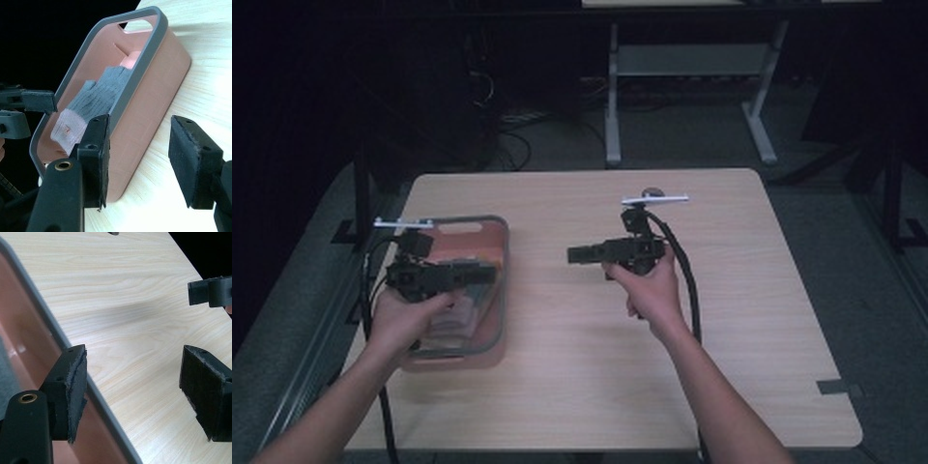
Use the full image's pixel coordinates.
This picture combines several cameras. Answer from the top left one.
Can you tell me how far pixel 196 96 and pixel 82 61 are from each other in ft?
0.722

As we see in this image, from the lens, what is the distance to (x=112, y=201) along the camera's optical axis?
29.2 cm

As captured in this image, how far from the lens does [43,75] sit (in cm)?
92.9

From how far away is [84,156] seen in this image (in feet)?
0.240

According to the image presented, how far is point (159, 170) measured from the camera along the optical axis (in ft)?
0.865

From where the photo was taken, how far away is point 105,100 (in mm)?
292

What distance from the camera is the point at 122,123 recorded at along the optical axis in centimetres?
24.7

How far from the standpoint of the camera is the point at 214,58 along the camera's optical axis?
0.272m

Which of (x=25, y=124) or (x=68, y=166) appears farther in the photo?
(x=25, y=124)

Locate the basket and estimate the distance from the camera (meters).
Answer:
(152, 43), 0.238 meters

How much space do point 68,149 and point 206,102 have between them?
18.7 centimetres

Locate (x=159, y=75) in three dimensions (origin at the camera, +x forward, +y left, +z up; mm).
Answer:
(261, -55, 50)

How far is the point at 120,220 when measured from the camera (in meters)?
0.277

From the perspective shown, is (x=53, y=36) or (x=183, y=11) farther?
(x=53, y=36)

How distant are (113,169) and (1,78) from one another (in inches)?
31.72

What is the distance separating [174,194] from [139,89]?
12.7 centimetres

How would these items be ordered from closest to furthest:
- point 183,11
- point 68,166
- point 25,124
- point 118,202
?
point 68,166
point 25,124
point 118,202
point 183,11

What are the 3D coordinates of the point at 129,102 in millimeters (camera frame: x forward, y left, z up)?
(244, -16, 16)
